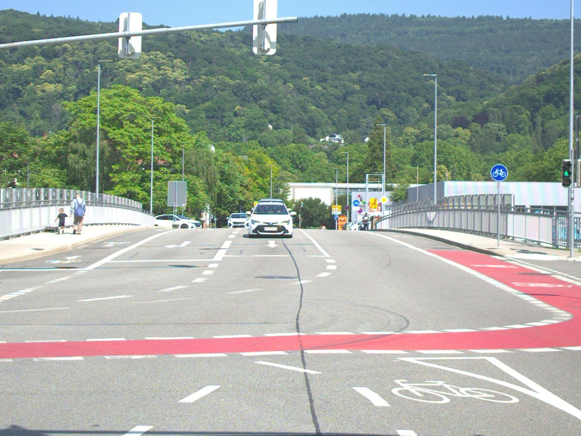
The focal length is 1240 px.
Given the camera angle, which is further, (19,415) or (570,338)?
(570,338)

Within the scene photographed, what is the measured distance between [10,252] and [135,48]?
10.1 m

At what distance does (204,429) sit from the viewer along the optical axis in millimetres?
8592

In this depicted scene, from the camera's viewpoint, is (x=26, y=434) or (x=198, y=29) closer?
(x=26, y=434)

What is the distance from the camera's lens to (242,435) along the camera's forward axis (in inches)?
328

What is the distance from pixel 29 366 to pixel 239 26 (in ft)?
56.8

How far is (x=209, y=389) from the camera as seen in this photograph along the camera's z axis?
10.4 metres

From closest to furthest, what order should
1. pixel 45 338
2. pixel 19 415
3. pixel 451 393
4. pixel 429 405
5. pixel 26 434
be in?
pixel 26 434 → pixel 19 415 → pixel 429 405 → pixel 451 393 → pixel 45 338

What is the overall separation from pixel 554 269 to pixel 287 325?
17854mm

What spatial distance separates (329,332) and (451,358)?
249 centimetres

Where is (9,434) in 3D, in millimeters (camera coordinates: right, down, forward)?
(-1887, 1444, 8352)

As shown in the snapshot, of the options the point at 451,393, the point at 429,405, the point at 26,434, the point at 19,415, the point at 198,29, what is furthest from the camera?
the point at 198,29

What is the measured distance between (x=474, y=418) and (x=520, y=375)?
9.40 feet

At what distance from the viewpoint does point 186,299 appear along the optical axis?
2076cm

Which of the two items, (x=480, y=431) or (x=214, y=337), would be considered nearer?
(x=480, y=431)

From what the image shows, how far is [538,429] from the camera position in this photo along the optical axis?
8.97 meters

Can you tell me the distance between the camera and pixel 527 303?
21.9m

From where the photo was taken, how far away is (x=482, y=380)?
1156cm

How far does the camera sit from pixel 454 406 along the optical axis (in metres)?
9.92

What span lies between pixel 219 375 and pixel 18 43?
62.2 feet

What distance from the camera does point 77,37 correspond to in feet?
93.2

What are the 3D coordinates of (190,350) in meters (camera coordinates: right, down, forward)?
(-1.09, 1.42, 13.46)

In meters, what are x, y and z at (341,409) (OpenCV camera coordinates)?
(0.39, 1.45, 9.50)
